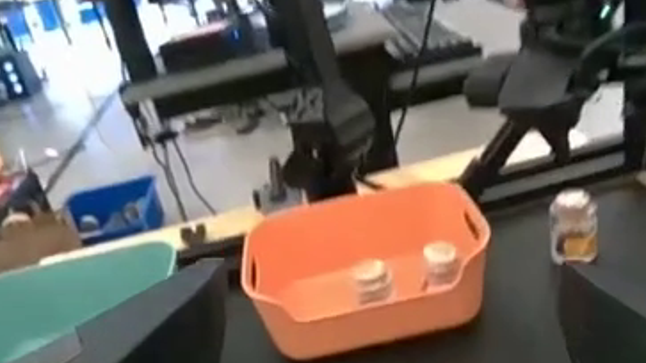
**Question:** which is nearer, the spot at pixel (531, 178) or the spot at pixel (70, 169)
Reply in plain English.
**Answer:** Pretty sure it's the spot at pixel (531, 178).

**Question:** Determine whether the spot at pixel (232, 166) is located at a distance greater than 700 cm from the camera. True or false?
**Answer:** False

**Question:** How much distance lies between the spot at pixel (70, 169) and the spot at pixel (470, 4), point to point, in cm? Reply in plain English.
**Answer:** My estimate is 288 cm.

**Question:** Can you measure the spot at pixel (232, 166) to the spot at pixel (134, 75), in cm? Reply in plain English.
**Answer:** Somewhere around 222 cm.

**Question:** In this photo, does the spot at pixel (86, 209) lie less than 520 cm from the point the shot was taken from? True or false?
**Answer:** True

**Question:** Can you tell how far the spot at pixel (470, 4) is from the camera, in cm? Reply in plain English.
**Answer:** Roughly 137 cm from the viewpoint.

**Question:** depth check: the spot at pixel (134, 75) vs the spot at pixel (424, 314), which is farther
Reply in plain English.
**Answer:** The spot at pixel (134, 75).

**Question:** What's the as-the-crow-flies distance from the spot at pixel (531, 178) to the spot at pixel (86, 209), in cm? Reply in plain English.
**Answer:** About 246 cm, straight-line.

